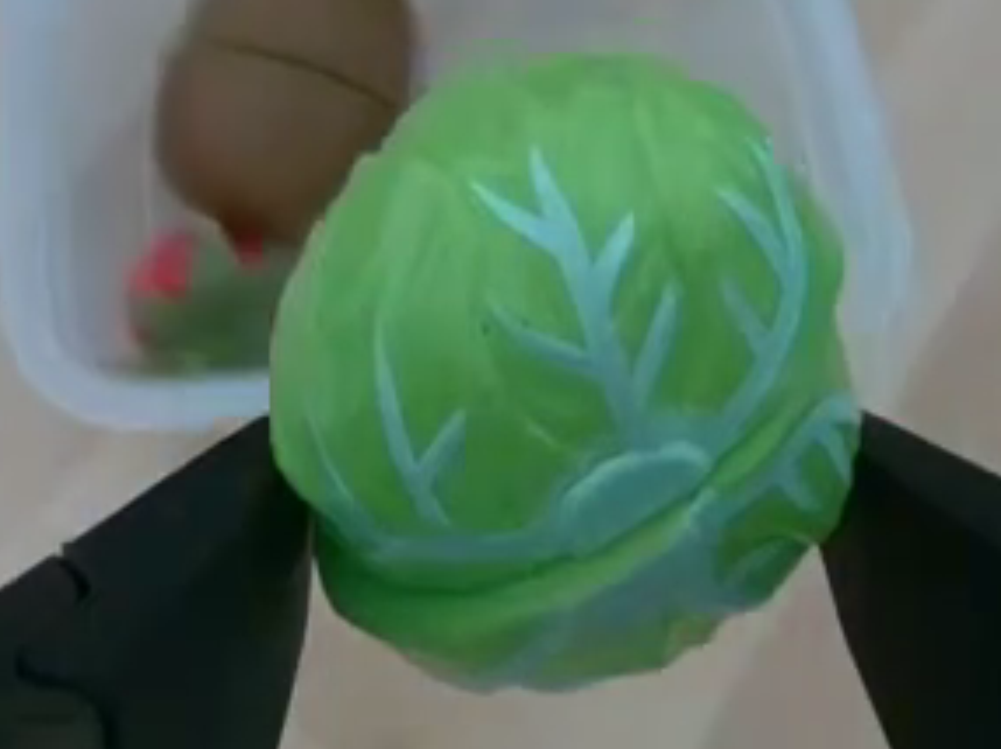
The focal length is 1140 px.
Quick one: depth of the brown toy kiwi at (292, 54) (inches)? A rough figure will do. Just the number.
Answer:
9
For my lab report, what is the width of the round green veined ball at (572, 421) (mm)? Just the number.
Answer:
44
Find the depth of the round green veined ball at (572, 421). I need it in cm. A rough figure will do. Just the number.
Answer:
8
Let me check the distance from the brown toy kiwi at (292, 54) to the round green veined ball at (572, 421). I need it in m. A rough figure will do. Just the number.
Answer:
0.16
